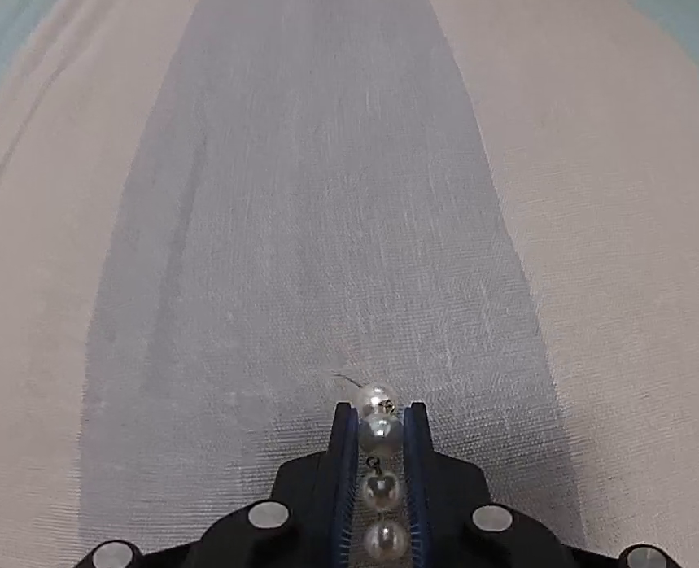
[request] Not the pixel distance, the real one: how far is the surface at (328,123) from the surface at (429,141), in centimetres?
[reply] 4.3 cm.
[request] Check whether the distance from the camera to the surface at (145,87) exceeds 53 cm. (Y/N)
[reply] N.
[request] Q: distance between the surface at (145,87) and the surface at (578,344), in centimetres?
[reply] 23.4 cm.
[request] camera to the surface at (328,123) distance pls
In centimetres, please.
[reply] 20.3 cm.
[request] What distance is the surface at (376,298) from the camera at, in centimetres?
[reply] 15.8 cm.
[request] Guess how far the surface at (429,141) is from the lens. In centimetres, please.
[reply] 19.2 cm.
